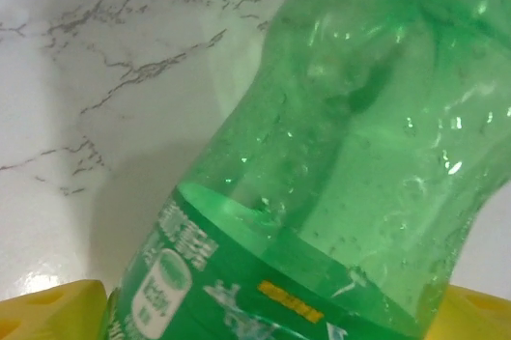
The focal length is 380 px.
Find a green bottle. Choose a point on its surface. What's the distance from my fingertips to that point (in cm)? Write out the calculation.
Where the fingertips would meet: at (263, 302), depth ≈ 9.5 cm
Green bottle: at (278, 295), depth ≈ 6.3 cm
Forward = object depth - fingertip depth = 6.3 - 9.5 = -3.2 cm
Right of the fingertips ≈ 0.2 cm
Down from the fingertips ≈ -1.1 cm
Total distance = √(forward² + right² + down²) = √((-3.2)² + 0.2² + (-1.1)²) = 3.4 cm
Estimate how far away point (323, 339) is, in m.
0.06
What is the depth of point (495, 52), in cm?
11.4
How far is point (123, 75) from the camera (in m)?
0.11
